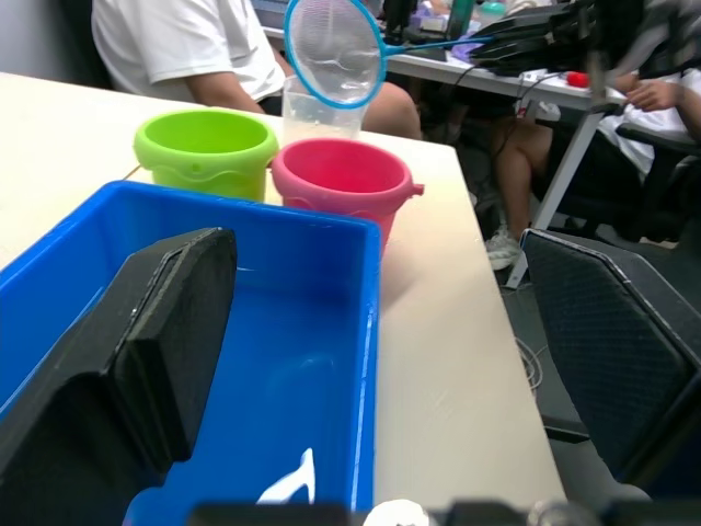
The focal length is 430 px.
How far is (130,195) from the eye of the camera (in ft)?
0.949

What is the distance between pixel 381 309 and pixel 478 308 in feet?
0.282

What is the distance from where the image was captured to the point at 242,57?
3.013ft

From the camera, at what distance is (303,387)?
256 mm

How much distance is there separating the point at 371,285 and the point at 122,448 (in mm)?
191

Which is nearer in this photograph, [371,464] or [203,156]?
[371,464]

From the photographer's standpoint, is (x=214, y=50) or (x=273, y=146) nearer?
(x=273, y=146)

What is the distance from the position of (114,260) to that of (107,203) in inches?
1.64

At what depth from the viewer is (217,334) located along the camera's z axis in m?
0.084

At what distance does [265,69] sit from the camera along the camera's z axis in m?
0.947

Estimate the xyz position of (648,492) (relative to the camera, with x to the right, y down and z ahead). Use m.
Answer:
(0.045, 0.035, 0.063)

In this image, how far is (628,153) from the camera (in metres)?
1.355

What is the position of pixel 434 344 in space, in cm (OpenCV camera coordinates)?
(6.4, 6.1, 32.1)

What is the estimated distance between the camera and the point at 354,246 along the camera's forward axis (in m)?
0.295

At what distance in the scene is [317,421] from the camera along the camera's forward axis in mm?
239

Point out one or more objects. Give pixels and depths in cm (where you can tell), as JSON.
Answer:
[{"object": "lime green bucket", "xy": [205, 149]}, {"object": "pink bucket", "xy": [342, 181], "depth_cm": 37.2}]

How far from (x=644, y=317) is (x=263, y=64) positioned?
102.0cm
